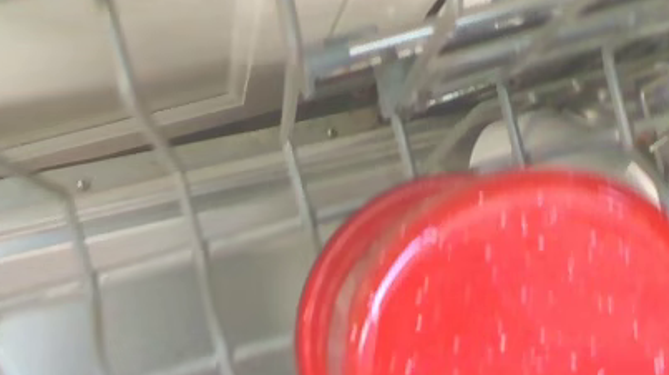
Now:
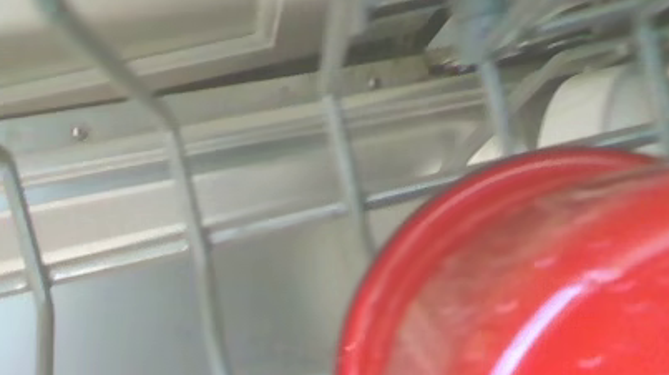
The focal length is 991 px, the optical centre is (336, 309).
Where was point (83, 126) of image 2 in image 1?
[86, 179]
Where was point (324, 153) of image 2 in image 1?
[290, 193]
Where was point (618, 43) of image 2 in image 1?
[530, 94]
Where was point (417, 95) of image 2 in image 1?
[368, 142]
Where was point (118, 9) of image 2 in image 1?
[110, 78]
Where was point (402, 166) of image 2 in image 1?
[358, 203]
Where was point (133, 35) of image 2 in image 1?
[122, 99]
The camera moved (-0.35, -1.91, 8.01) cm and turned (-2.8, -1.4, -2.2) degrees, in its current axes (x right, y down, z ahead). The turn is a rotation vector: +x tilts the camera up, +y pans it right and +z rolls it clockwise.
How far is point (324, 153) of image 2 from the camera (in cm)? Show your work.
Match in image 1: (290, 193)
Lens distortion: small
With the camera's turn undone = (290, 193) rotated by (2.8, 1.4, 2.2) degrees = (319, 142)
Shift in y = 142 - 153 = -11 px
Pixels from centre = 142 - 309 = -167 px
Depth = (focal length * move down - pixels from centre * move ahead) / shift = (991 * (-1.91) - (-167) * 8.01) / (-11) = (-1892.81 - (-1337.67)) / (-11) = -555.14 / (-11) = 50.5 cm
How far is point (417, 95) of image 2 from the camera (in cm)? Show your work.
Match in image 1: (368, 142)
Lens distortion: small
With the camera's turn undone = (368, 142) rotated by (2.8, 1.4, 2.2) degrees = (400, 93)
Shift in x = 400 - 417 = -17 px
Pixels from centre = 400 - 336 = 64 px
Depth = (focal length * move right - pixels from centre * move ahead) / shift = (991 * (-0.35) - 64 * 8.01) / (-17) = (-346.85 - 512.64) / (-17) = -859.49 / (-17) = 50.6 cm
